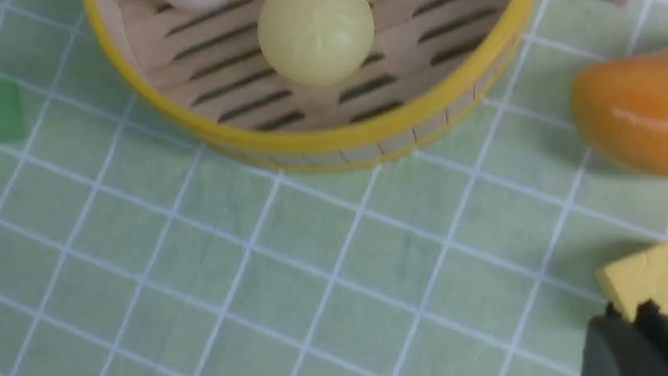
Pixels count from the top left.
[request] How far away does the spot at pixel [257, 157] sit from the point where this was shot? Roughly is fine.
[reply] 36cm
[request] how far is the spot at pixel [450, 79] from the spot at pixel [270, 237] in real life
Roughly is fine.
[reply] 13cm
[request] How long would a straight line from the spot at pixel [199, 325] to the spot at pixel [145, 97] be? Roughly is fine.
[reply] 12cm
